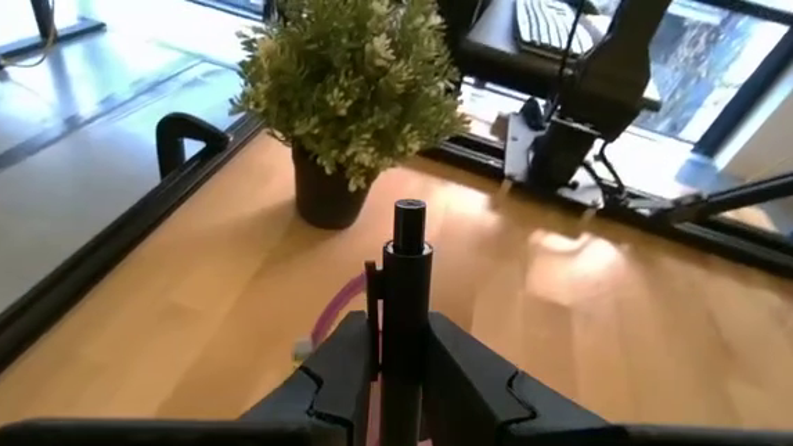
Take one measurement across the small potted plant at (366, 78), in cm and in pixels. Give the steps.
Real size ≈ 14.7 cm
Edges: (276, 136), (441, 31)
Size in pixels = √((441 − 276)² + (136 − 31)²) = 196 px
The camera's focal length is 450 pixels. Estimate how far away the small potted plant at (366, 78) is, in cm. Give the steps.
Distance = focal length × real size / size in pixels = 450 × 14.7 / 196 = 33.8 cm
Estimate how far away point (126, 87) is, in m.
2.235
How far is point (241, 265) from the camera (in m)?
0.384
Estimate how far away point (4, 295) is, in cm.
127.0
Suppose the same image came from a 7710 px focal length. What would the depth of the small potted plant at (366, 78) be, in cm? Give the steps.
Distance = focal length × real size / size in pixels = 7710 × 14.7 / 196 = 578.2 cm
